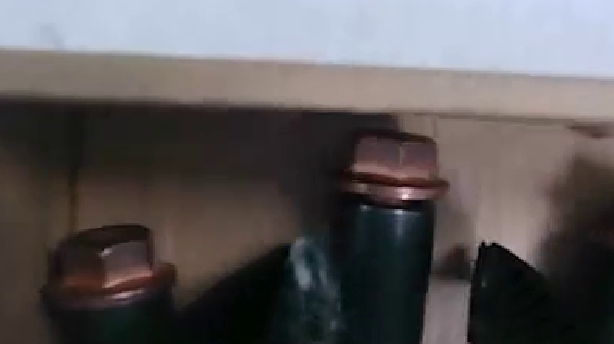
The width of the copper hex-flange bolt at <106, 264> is 1.8 centimetres.
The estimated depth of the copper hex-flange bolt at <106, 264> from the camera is 11.5 centimetres.
